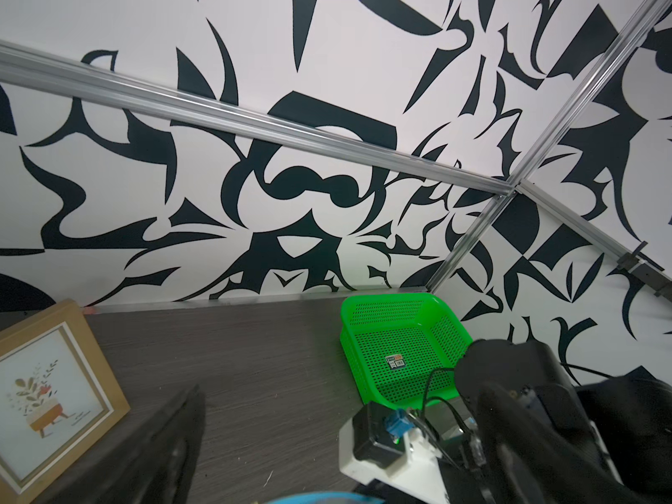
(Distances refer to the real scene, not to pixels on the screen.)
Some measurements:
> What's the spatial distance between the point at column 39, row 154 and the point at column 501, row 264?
about 104.1 centimeters
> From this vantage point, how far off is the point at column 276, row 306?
about 71.7 centimeters
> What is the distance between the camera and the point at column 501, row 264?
about 86.5 centimeters
